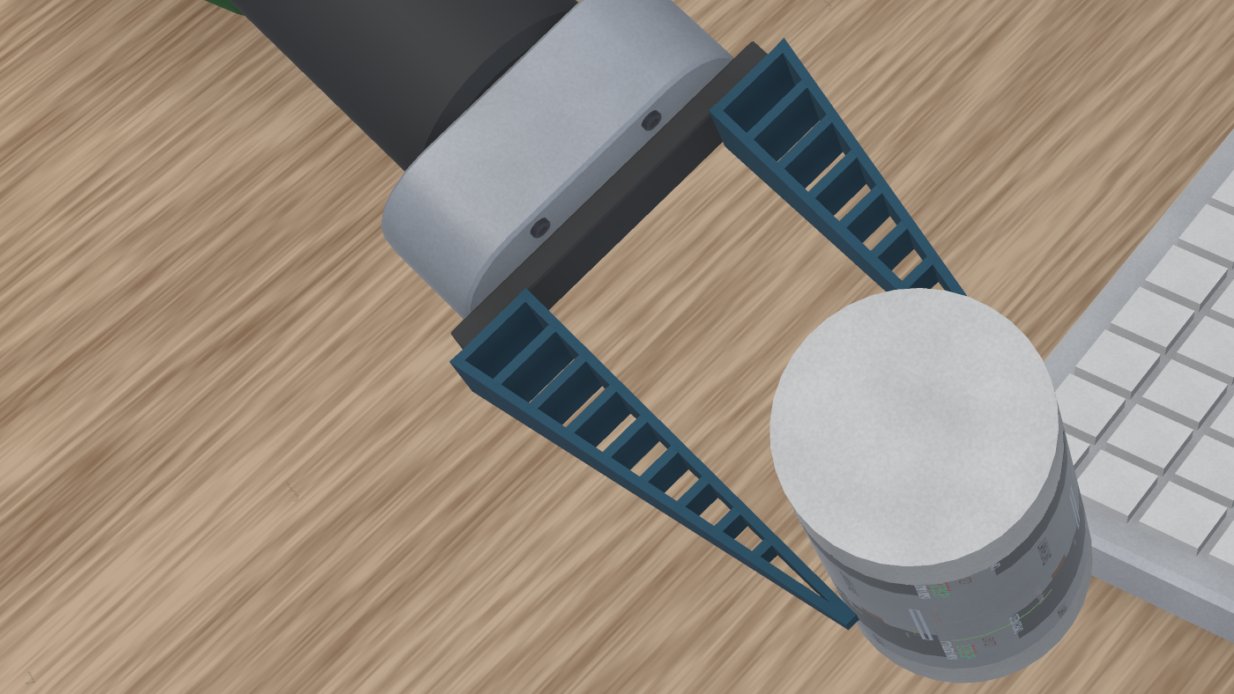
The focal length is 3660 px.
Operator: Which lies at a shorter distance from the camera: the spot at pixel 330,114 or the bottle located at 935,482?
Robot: the bottle located at 935,482
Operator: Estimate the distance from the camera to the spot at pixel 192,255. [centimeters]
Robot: roughly 97.7 cm
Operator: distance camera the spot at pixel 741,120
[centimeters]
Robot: roughly 81.8 cm
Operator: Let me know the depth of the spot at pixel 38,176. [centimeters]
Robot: roughly 99.8 cm
